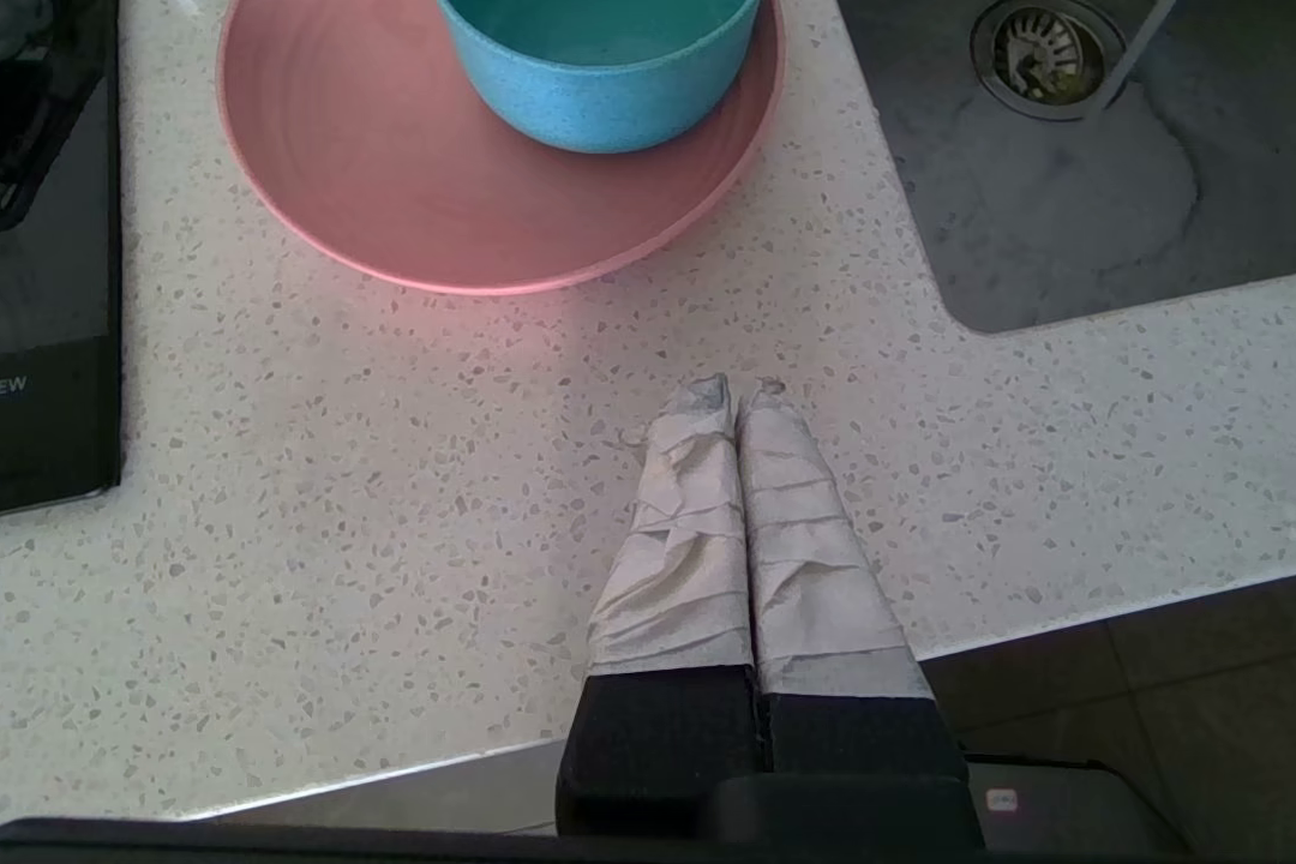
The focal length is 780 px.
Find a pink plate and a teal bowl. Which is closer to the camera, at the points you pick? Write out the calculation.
Pink plate: at (448, 205), depth ≈ 28.6 cm
Teal bowl: at (603, 73), depth ≈ 24.8 cm
Compare the depths: 24.8 < 28.6
Closer: teal bowl
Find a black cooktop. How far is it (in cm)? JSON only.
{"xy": [0, 130], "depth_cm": 30.3}
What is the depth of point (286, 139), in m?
0.285
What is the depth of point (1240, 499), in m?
0.270
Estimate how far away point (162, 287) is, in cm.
28.6
